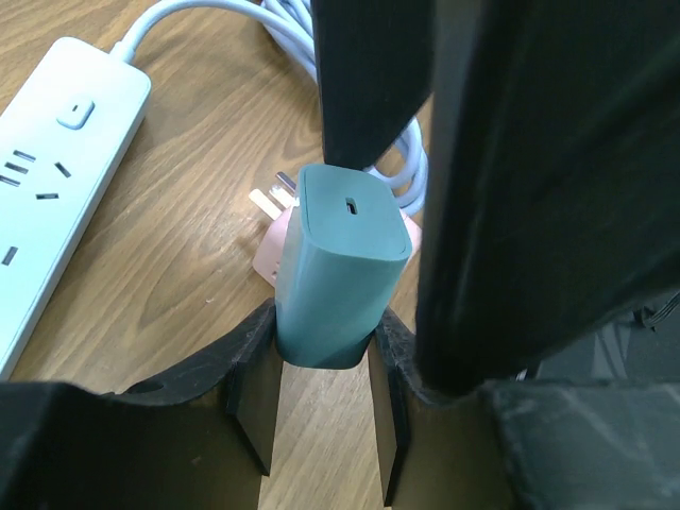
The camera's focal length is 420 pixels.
Of the point at (x=46, y=232) and the point at (x=443, y=91), the one sitting further away is the point at (x=46, y=232).
Comparing how far the point at (x=21, y=32) and the point at (x=267, y=338) are from the camera, the nearer is the point at (x=267, y=338).
The point at (x=358, y=90) sits 5 inches from the camera.
The range from the camera to the point at (x=339, y=428) is 8 inches.
The point at (x=267, y=338) lies at a distance from the point at (x=38, y=492) of about 3 inches.
